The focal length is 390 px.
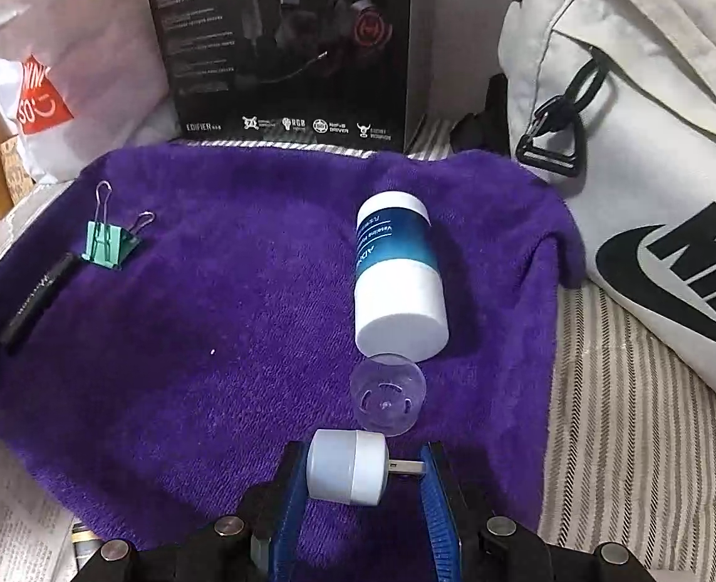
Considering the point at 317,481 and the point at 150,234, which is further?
the point at 150,234

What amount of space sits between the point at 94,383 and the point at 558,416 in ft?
0.725

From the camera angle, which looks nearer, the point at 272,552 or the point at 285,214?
the point at 272,552

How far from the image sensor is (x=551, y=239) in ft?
0.528

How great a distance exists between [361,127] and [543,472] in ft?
0.839

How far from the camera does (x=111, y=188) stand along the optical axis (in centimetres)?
25.3

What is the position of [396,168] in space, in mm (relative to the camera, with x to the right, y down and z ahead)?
(20, -67, 200)

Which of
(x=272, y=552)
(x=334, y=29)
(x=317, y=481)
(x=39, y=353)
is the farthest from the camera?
(x=334, y=29)

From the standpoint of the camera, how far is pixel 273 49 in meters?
0.240

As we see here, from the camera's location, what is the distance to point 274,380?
15.6cm

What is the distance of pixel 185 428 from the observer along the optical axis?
0.465ft

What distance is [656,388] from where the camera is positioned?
0.149 meters

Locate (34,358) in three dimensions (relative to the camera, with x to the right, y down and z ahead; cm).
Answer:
(-19.5, 3.0, 16.8)

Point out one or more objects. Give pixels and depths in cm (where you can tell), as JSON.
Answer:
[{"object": "clear cap", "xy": [389, 398]}, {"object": "USB plug", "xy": [347, 473], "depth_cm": 10.3}, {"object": "clip", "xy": [106, 244], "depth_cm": 20.6}, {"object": "blue-and-white bottle", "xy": [398, 279], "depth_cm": 14.3}, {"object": "grey Nike bag", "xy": [689, 179]}]

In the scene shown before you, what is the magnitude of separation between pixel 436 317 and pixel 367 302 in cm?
2.6

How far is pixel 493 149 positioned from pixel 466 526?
273mm

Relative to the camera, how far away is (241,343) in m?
0.169

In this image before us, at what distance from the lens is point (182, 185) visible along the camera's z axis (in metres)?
0.245
